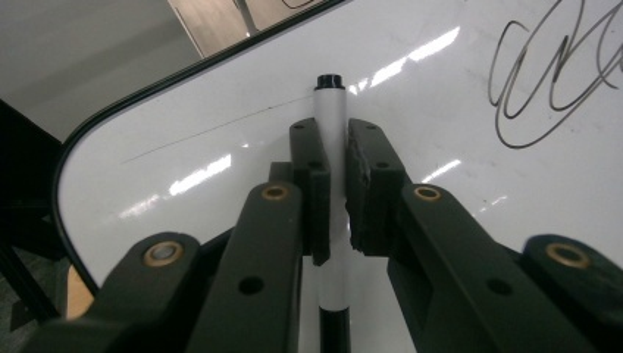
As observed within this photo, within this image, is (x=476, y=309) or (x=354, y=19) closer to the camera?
(x=476, y=309)

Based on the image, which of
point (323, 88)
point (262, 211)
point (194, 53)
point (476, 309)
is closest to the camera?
point (476, 309)

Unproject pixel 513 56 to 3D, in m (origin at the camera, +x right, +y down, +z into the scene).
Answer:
(0.076, -0.045, 0.119)

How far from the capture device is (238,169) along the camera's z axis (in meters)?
0.109

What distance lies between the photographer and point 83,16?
44.89 inches

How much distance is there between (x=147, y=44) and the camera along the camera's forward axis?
1.291m

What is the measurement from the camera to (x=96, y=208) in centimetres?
10.4

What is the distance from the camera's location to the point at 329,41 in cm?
11.1

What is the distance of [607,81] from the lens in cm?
12.4

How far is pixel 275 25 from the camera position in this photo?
11.1 cm

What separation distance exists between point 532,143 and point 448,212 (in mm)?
76

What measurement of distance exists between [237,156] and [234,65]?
31mm

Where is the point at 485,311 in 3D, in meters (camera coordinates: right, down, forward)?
(0.026, 0.020, 0.048)

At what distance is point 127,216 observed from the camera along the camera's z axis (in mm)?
105

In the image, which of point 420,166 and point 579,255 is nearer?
point 579,255

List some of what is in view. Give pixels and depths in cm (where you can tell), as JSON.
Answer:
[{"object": "scribble", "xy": [559, 66], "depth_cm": 12.1}, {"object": "board", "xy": [441, 183]}, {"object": "white marker", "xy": [329, 111], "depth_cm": 10.1}]
